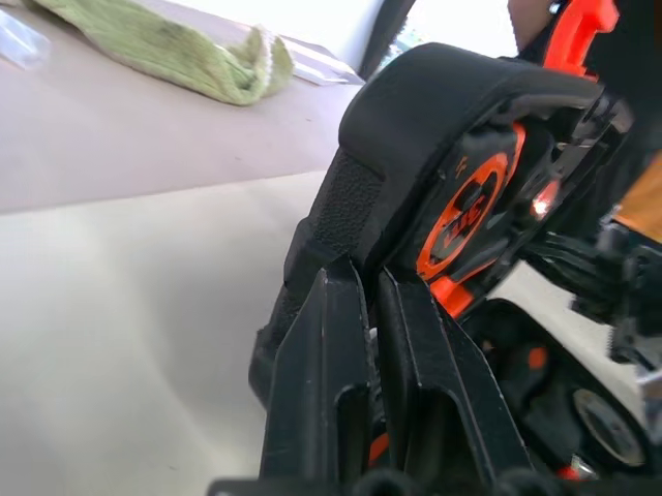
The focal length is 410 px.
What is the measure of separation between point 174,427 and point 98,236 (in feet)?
0.30

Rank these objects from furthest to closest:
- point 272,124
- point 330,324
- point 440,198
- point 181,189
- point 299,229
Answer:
point 272,124 → point 181,189 → point 299,229 → point 440,198 → point 330,324

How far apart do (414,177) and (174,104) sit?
27.8 cm

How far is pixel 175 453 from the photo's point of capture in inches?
5.35

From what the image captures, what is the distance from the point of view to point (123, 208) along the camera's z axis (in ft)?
0.67

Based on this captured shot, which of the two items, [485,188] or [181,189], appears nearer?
[485,188]

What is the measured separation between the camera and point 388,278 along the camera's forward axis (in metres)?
0.09

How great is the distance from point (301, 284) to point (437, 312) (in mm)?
44

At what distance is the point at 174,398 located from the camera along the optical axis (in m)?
0.15

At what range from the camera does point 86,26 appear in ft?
0.95

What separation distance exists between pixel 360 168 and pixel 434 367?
47mm

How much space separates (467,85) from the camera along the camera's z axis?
0.277ft

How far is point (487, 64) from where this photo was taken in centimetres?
8.8

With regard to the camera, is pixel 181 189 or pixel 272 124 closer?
pixel 181 189

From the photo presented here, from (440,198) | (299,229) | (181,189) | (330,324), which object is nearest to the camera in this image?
(330,324)

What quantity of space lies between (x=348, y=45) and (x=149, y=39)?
24.41 inches

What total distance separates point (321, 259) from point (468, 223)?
0.142ft

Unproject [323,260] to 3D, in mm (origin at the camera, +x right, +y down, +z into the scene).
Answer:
(-2, 3, 102)

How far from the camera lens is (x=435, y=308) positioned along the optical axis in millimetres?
75

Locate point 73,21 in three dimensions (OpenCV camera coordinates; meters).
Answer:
(-0.182, -0.162, 0.287)

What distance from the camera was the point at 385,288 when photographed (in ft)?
0.27

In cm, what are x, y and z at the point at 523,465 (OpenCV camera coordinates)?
(2.8, 3.1, 5.7)

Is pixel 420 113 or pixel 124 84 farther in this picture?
pixel 124 84
